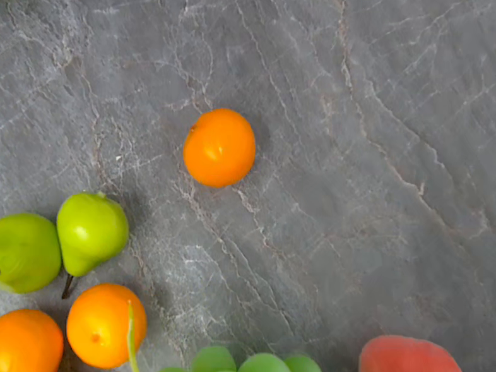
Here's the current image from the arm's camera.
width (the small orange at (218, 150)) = 3.0 cm
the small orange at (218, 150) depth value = 18.2 cm
